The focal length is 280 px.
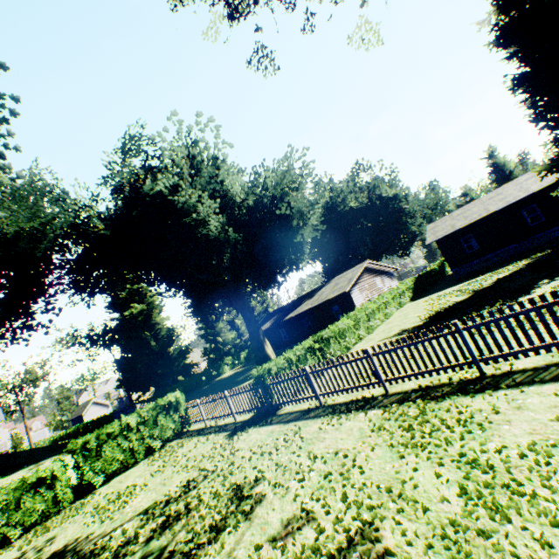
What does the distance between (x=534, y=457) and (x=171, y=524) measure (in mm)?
7189

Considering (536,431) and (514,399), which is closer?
(536,431)

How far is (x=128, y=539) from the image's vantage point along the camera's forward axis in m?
6.57

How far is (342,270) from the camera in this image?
51438 millimetres

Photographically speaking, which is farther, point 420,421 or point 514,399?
point 420,421

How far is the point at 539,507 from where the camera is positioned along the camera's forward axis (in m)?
3.16

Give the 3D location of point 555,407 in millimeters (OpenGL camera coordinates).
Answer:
(4540, -2101, -4590)

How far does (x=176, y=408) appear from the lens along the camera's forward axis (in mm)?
14875

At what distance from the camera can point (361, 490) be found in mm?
4707

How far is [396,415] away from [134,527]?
7.09 meters

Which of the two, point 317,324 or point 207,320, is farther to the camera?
point 207,320

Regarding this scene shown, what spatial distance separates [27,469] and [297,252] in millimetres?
24489

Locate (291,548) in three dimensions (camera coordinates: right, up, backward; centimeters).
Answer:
(17, -390, -405)

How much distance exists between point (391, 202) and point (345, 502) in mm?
45037

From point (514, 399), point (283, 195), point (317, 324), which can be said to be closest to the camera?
point (514, 399)

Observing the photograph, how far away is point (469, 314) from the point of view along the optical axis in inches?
502

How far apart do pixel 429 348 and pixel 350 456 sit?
6.33 metres

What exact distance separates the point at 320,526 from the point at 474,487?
2.25 m

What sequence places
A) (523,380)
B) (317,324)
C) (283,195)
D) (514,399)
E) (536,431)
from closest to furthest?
1. (536,431)
2. (514,399)
3. (523,380)
4. (283,195)
5. (317,324)

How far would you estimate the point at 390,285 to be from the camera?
34219 mm

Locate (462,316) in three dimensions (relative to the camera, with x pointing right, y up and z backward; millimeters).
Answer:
(8322, -1688, -12711)

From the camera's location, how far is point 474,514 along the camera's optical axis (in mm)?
3430

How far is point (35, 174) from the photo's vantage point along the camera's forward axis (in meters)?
30.5
